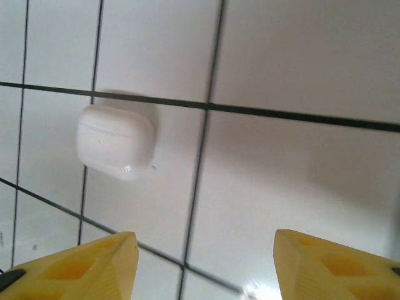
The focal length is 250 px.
(1) Would moving the gripper 20 centimetres in its pointing direction leave it still before the shut white charging case @ <115, 142>?
Solution: No
(2) How far do I need to slide sideways to line up with the shut white charging case @ <115, 142>, in centimetres? A rough figure will do. Number only. Positive means right.
Solution: -6
